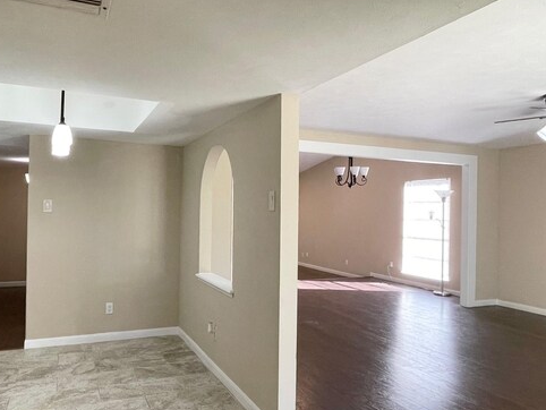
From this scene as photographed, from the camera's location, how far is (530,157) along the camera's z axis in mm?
6292

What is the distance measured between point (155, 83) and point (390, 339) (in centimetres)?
373

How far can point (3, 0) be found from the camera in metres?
1.50

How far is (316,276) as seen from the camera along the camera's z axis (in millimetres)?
9636

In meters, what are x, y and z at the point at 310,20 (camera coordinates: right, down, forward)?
(0.14, -0.70, 1.65)

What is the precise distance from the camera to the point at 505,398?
3.27m

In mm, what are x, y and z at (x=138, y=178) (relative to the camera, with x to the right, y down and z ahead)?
(-1490, -294, 4707)

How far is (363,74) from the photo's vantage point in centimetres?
314

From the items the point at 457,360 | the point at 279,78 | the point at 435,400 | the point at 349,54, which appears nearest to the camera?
the point at 349,54

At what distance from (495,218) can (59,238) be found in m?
6.06

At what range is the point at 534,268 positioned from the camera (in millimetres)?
6189

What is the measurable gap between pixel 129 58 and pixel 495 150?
6158 millimetres

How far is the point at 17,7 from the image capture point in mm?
1552

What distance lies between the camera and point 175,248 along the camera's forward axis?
191 inches

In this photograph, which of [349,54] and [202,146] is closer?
[349,54]

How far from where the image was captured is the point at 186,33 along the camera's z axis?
1.78 m

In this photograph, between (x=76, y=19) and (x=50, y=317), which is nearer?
(x=76, y=19)

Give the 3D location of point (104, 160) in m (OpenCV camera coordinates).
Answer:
(-1.81, -0.48, 4.55)

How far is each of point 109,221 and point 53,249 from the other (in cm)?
61

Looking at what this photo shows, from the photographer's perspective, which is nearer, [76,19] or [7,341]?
[76,19]

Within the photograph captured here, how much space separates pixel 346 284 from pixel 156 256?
4.58 meters

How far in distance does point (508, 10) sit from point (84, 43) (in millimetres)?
2055

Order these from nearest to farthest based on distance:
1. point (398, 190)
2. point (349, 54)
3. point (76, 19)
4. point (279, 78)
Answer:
point (76, 19) < point (349, 54) < point (279, 78) < point (398, 190)
